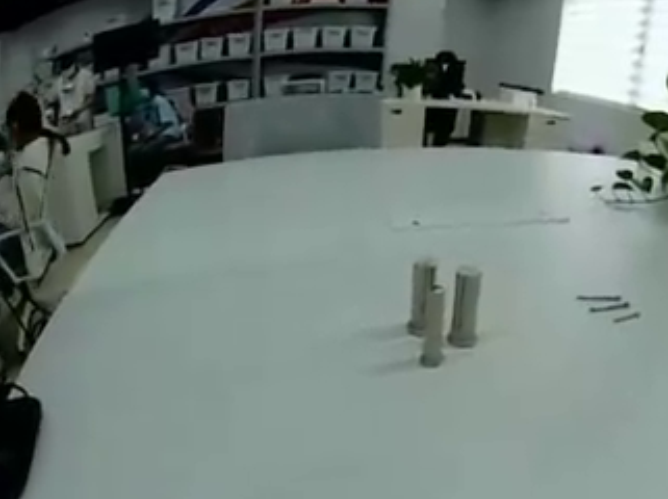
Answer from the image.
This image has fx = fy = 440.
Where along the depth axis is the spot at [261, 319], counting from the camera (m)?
Estimated at 0.406 metres.

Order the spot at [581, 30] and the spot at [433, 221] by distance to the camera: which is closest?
I'd say the spot at [433, 221].

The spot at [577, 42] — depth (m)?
It's roughly 3.407 metres from the lens.

